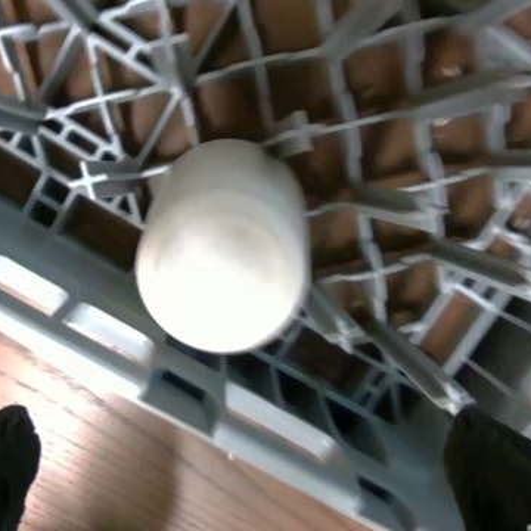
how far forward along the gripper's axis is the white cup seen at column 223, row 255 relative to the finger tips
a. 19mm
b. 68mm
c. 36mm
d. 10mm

b.

